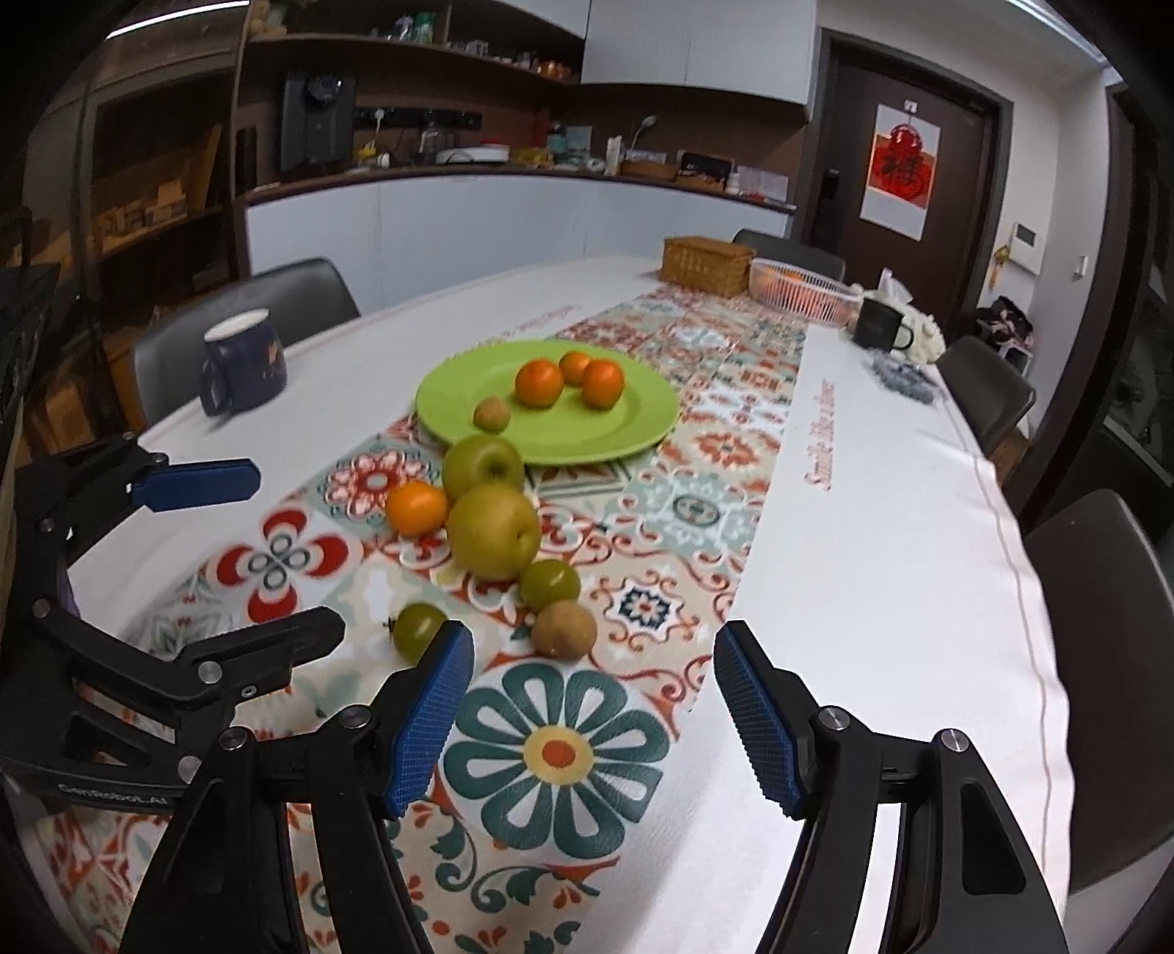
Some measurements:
To put the dark blue mug located at <243, 360> where the pink basket located at <804, 290> is, should it go right or left in the photo? Answer: Right
Find the pear in the image. Is the pink basket located at <804, 290> to the right or left of it? Answer: Right
In the image, is the pink basket located at <804, 290> up or down from the lone green fruit located at <419, 630>? Answer: Up
